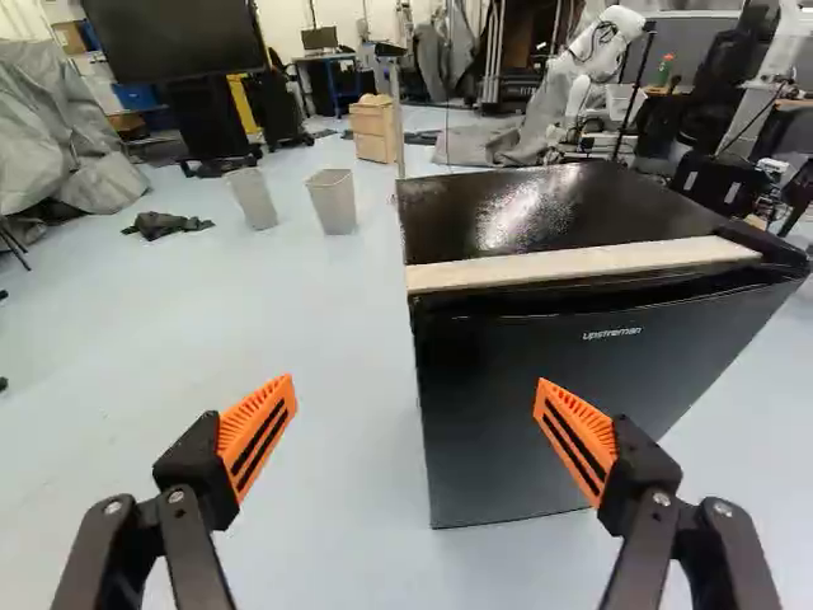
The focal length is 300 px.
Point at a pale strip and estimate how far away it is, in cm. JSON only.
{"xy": [578, 266], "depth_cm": 35.2}
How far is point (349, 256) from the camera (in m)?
1.96
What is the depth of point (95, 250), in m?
2.29
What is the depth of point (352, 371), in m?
1.24
